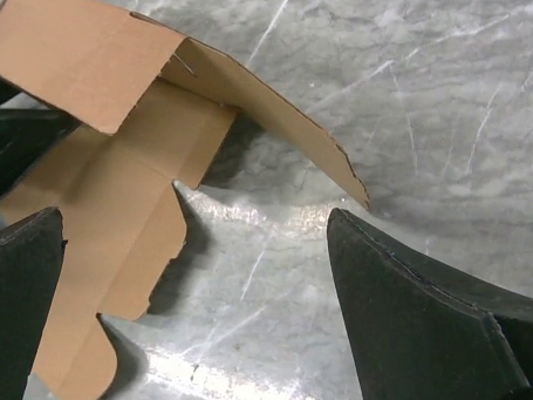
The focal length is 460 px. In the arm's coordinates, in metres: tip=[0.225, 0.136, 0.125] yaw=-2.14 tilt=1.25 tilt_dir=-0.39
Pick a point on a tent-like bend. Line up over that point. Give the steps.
Tent-like bend: pixel (90, 60)
Going straight down, the gripper lands at: (309, 259)
Error right in the image ≈ -0.068 m
Error up in the image ≈ 0.086 m
Image right, in the arm's axes = (cos(yaw), sin(yaw)) = (cos(-2.14), sin(-2.14)) = (-0.539, -0.842)
Image up, in the arm's axes = (-sin(yaw), cos(yaw)) = (0.842, -0.539)
Move = error right × image right + error up × image up = -0.068 × (-0.539, -0.842) + 0.086 × (0.842, -0.539) = (0.109, 0.011) m
Target = tip + move = (0.225, 0.136) + (0.109, 0.011) = (0.334, 0.147) m
Length of the move = √(0.109² + 0.011²) = 0.110 m
Already lined up (within 0.02 m)? 0.110 ≥ 0.02, so no
